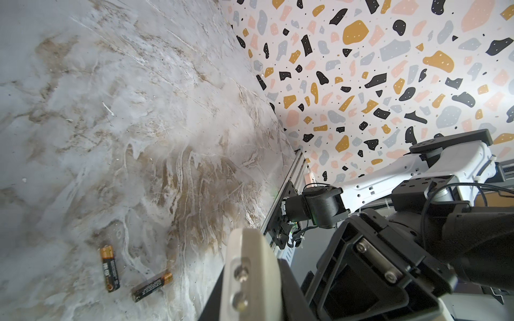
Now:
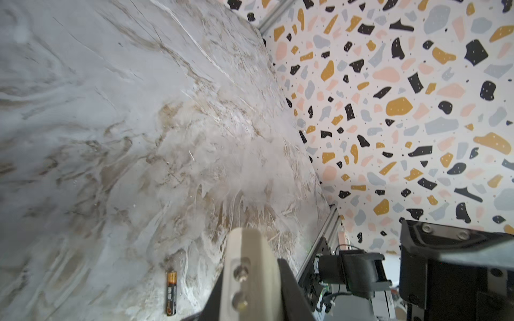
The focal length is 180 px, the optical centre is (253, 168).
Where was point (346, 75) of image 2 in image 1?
[299, 0]
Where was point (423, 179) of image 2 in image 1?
[378, 109]
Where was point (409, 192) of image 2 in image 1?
[366, 124]
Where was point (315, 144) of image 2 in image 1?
[275, 88]
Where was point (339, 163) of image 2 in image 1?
[300, 105]
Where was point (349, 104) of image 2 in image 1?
[306, 36]
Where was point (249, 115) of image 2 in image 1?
[189, 55]
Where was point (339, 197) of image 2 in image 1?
[303, 140]
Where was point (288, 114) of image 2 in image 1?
[241, 55]
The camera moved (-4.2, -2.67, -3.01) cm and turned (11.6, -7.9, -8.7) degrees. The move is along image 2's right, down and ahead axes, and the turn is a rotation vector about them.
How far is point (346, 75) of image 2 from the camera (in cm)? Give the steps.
In image 1: (299, 0)
Lens distortion: small, but non-square pixels can throw off triangulation
Estimated depth ≈ 62.5 cm
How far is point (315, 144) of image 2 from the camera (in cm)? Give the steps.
In image 1: (275, 88)
Lens distortion: small, but non-square pixels can throw off triangulation
Estimated depth ≈ 73.1 cm
